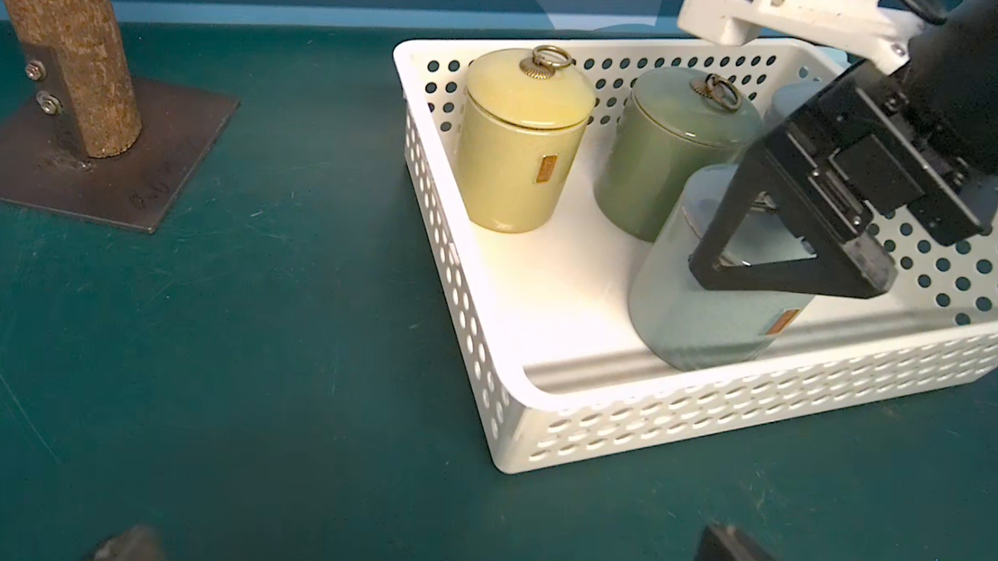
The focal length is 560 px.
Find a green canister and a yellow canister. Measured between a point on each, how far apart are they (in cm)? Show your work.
Green canister: pixel (686, 127), depth ≈ 32.1 cm
Yellow canister: pixel (532, 95), depth ≈ 31.7 cm
Offset in the image plane ≈ 9.1 cm
Depth offset = 32.1 - 31.7 = 0.4 cm
Straight-line distance = sqrt(offset in the image plane^2 + depth offset^2) = sqrt(9.1^2 + 0.4^2) = 9.1 cm
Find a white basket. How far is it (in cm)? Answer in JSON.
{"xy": [554, 337], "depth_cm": 31.5}
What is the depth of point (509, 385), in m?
0.205
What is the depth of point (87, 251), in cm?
32.1
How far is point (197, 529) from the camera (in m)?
0.235
